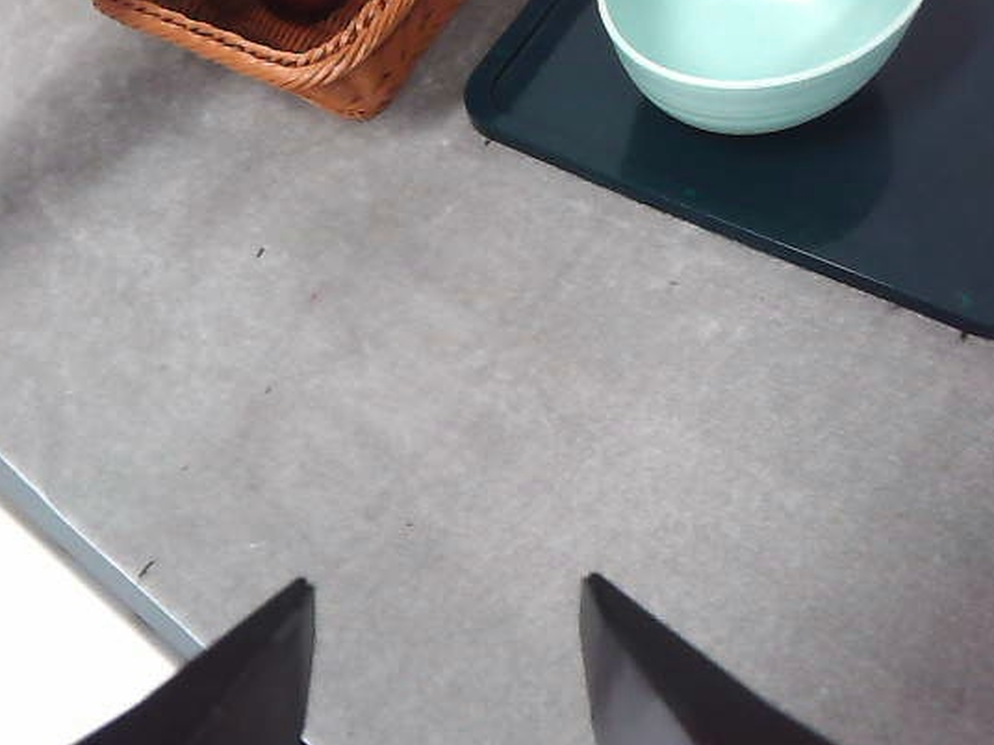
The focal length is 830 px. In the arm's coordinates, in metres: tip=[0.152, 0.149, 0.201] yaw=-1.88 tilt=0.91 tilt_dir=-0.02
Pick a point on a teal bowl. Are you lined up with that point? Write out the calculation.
Teal bowl: pixel (735, 45)
Spot straight below the gripper: (628, 739)
Offset right in the image: about 0.076 m
Offset up in the image: about 0.279 m
Image right, in the arm's axes = (cos(yaw), sin(yaw)) = (cos(-1.88), sin(-1.88)) = (-0.304, -0.953)
Image up, in the arm's axes = (-sin(yaw), cos(yaw)) = (0.953, -0.304)
Move = offset right * image right + offset up * image up = 0.076 * (-0.304, -0.953) + 0.279 * (0.953, -0.304) = (0.243, -0.157) m
New position = tip + move = (0.152, 0.149) + (0.243, -0.157) = (0.395, -0.008) m
Length of the move = sqrt(0.243^2 + (-0.157)^2) = 0.289 m
Lined up (within 0.02 m)? 0.289 >= 0.02, so no
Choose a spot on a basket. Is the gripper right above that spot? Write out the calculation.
Basket: pixel (347, 62)
Spot straight below the gripper: (628, 739)
Offset right in the image: about -0.083 m
Offset up in the image: about 0.265 m
Image right, in the arm's axes = (cos(yaw), sin(yaw)) = (cos(-1.88), sin(-1.88)) = (-0.304, -0.953)
Image up, in the arm's axes = (-sin(yaw), cos(yaw)) = (0.953, -0.304)
Move = offset right * image right + offset up * image up = -0.083 * (-0.304, -0.953) + 0.265 * (0.953, -0.304) = (0.278, -0.001) m
New position = tip + move = (0.152, 0.149) + (0.278, -0.001) = (0.430, 0.148) m
Length of the move = sqrt(0.278^2 + (-0.001)^2) = 0.278 m
Lined up (within 0.02 m)? 0.278 >= 0.02, so no
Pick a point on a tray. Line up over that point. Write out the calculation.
Tray: pixel (892, 197)
Spot straight below the gripper: (628, 739)
Offset right in the image: about 0.119 m
Offset up in the image: about 0.191 m
Image right, in the arm's axes = (cos(yaw), sin(yaw)) = (cos(-1.88), sin(-1.88)) = (-0.304, -0.953)
Image up, in the arm's axes = (-sin(yaw), cos(yaw)) = (0.953, -0.304)
Move = offset right * image right + offset up * image up = 0.119 * (-0.304, -0.953) + 0.191 * (0.953, -0.304) = (0.146, -0.171) m
New position = tip + move = (0.152, 0.149) + (0.146, -0.171) = (0.298, -0.022) m
Length of the move = sqrt(0.146^2 + (-0.171)^2) = 0.225 m
Lined up before the move (within 0.02 m)? 0.225 >= 0.02, so no
